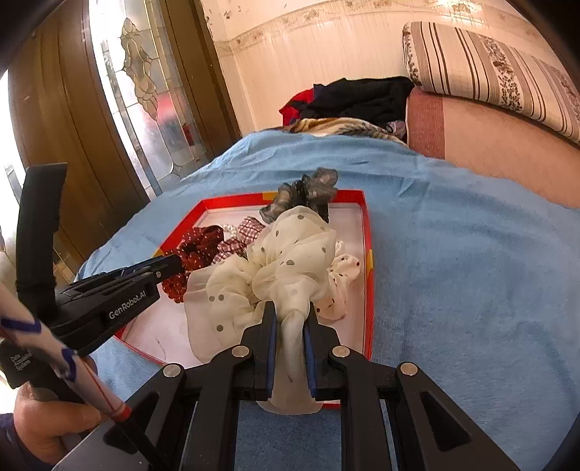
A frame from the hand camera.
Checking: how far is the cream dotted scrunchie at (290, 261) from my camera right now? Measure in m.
0.120 metres.
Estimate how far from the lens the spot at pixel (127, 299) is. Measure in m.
0.099 metres.
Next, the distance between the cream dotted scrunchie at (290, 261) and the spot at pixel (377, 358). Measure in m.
0.110 metres.
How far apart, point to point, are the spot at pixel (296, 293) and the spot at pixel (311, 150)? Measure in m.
0.473 metres.
